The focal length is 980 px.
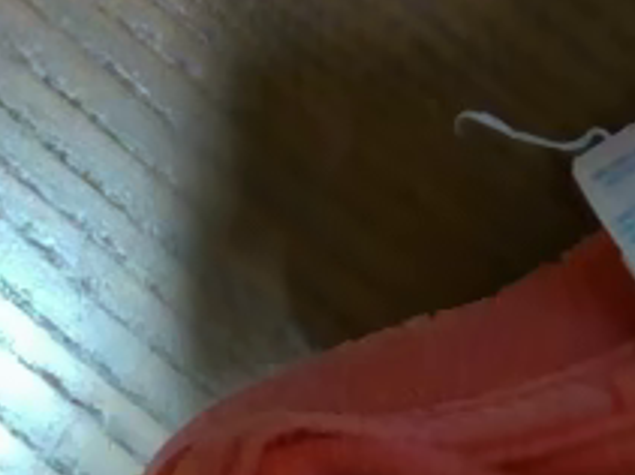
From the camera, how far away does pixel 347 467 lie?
113 millimetres

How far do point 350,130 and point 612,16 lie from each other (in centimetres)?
3.5

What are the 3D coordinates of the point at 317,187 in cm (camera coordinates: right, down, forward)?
(0.0, -0.6, 13.1)

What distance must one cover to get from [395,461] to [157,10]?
0.209 feet

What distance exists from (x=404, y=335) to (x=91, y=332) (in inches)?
1.68

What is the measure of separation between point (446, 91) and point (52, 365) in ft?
0.21

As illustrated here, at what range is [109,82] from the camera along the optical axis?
0.13 meters

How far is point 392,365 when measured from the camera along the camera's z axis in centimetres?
12.9

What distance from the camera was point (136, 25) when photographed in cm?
12.6

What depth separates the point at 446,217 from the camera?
133 millimetres

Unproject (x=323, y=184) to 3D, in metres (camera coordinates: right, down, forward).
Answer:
(0.000, -0.007, 0.131)

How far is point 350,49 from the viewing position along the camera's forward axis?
12.8cm

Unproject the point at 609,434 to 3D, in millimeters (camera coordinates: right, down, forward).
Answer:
(36, 25, 126)

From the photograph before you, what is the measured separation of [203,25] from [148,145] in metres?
0.02

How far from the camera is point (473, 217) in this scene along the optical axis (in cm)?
13.3

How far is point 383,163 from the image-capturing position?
13.1 centimetres

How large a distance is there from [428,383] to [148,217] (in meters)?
0.04

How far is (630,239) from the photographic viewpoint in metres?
0.12
